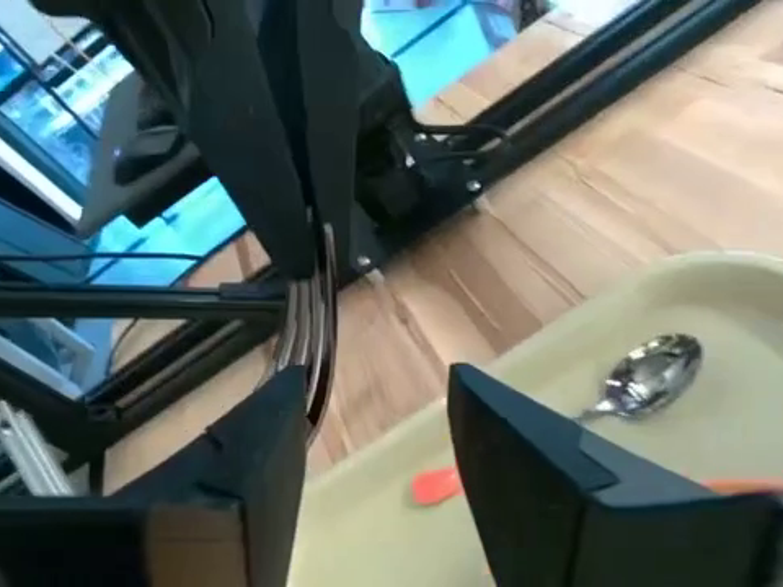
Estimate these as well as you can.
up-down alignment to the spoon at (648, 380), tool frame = down 0.087 m
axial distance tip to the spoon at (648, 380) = 0.154 m
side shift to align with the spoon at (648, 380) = right 0.159 m
